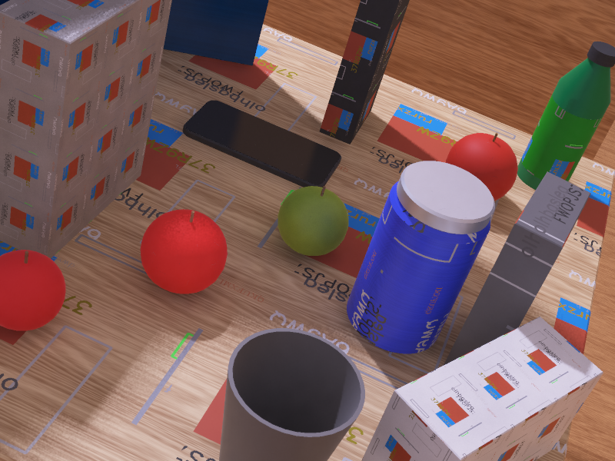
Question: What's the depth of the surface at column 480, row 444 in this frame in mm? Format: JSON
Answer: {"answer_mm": 614}

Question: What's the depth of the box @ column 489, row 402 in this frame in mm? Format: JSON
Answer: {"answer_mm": 646}

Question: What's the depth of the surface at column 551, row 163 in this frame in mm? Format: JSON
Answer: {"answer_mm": 1034}

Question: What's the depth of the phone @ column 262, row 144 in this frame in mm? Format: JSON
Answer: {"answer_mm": 974}

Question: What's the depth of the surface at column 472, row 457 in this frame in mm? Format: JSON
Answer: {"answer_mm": 614}

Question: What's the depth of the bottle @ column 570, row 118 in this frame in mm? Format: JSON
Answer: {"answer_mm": 1000}

